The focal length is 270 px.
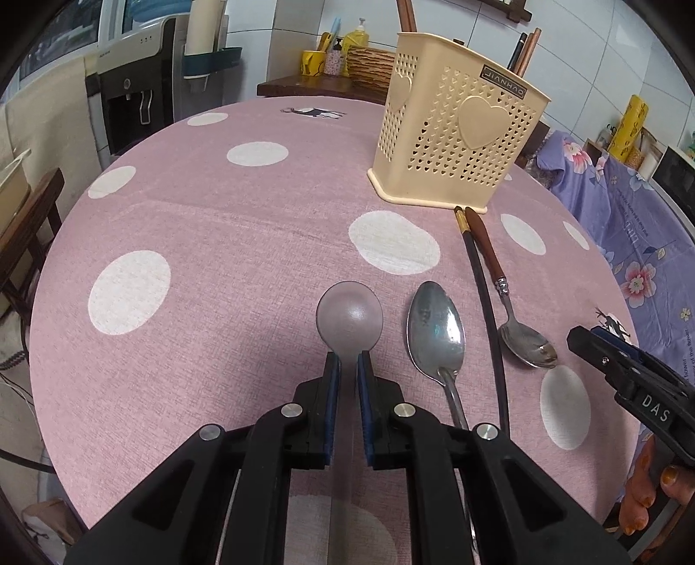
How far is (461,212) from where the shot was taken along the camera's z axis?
0.777 feet

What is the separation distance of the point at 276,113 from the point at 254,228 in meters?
0.31

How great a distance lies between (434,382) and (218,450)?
0.11 meters

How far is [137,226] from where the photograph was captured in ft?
0.54

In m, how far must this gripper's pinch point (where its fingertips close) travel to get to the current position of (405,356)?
0.03

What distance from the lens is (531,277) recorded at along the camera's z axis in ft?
0.69

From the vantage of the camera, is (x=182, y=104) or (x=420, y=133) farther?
(x=182, y=104)

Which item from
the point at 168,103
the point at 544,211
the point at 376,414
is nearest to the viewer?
the point at 376,414

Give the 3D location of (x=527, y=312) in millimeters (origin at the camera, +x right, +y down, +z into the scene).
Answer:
(146, 17, 181)

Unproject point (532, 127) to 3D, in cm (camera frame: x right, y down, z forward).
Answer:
(17.4, -15.5, 17.0)

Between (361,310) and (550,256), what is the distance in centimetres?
26.6

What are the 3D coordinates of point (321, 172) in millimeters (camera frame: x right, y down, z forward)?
(-27, -118, 245)

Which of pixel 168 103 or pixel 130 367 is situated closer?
pixel 130 367

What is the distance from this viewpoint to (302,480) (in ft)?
0.31

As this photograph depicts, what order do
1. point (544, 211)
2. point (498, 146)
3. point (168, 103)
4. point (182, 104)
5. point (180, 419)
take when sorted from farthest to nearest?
point (182, 104) > point (168, 103) > point (544, 211) > point (498, 146) > point (180, 419)

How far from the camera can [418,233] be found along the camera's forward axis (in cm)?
20.9

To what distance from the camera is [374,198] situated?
0.23 meters

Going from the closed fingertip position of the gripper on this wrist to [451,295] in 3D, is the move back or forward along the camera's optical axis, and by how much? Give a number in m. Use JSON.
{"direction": "forward", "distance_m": 0.044}

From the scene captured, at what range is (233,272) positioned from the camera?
0.15 metres

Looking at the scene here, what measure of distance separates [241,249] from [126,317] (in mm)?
90

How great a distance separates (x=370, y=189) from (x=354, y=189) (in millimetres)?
16

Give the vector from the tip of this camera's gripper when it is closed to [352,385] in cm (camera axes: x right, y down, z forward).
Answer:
(0.3, 1.1, -0.6)

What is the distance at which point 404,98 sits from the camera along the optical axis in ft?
0.54

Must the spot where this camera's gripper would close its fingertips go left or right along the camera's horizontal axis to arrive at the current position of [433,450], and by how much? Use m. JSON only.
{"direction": "right", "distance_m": 0.023}

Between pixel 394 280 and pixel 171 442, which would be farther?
pixel 394 280

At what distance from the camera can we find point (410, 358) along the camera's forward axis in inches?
5.53

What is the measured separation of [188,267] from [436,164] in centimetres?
21.3
